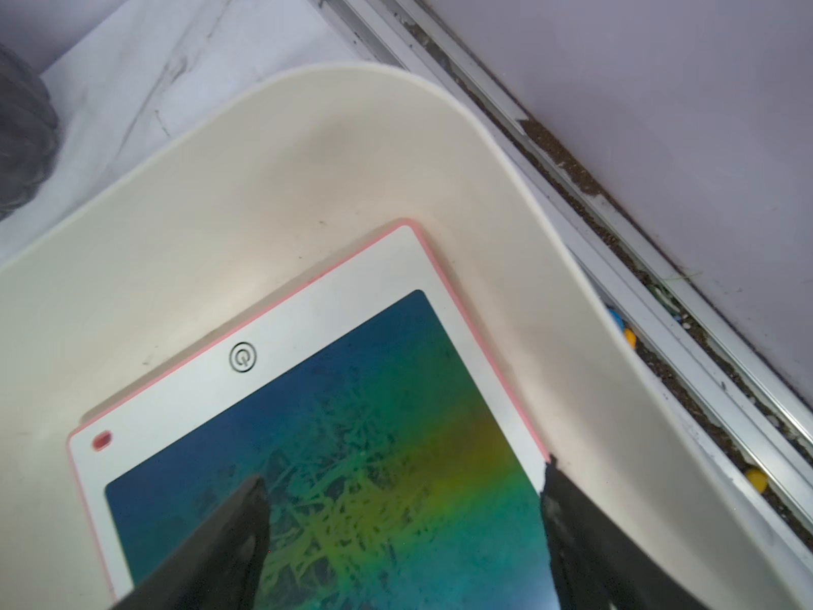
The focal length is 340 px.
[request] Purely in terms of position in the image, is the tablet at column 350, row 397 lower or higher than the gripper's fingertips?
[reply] The tablet at column 350, row 397 is higher in the image.
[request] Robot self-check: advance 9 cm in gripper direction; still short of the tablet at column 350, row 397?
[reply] no
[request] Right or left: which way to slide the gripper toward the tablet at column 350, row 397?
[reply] Going by the photo, left.
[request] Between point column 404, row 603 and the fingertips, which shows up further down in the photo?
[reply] In the photo, point column 404, row 603 appears further down.
